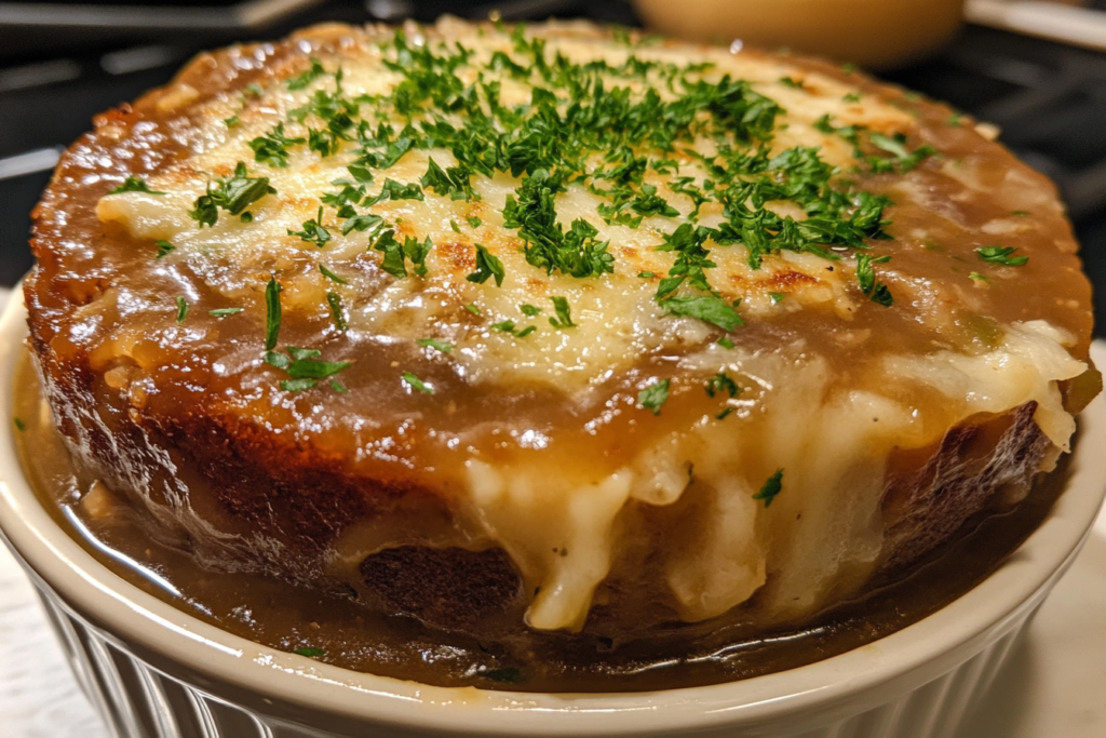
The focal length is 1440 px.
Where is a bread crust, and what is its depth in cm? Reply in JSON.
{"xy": [319, 475], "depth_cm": 13.2}
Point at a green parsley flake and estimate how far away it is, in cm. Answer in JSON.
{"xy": [229, 196], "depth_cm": 15.3}
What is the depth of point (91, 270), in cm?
14.6
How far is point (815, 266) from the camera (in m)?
0.15
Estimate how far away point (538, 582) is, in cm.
13.2
